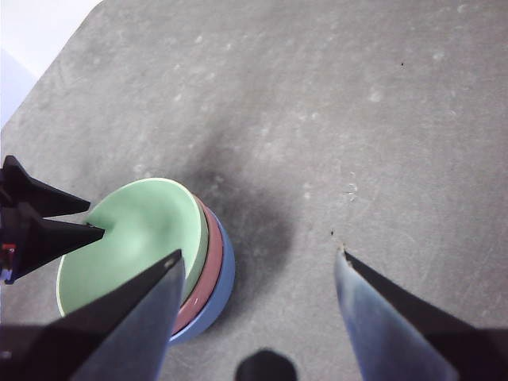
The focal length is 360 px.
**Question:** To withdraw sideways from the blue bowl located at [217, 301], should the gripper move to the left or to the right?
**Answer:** Right.

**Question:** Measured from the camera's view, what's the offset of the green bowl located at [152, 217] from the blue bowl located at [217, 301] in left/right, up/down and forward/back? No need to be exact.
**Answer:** 74 millimetres left; 72 millimetres up; 49 millimetres forward.

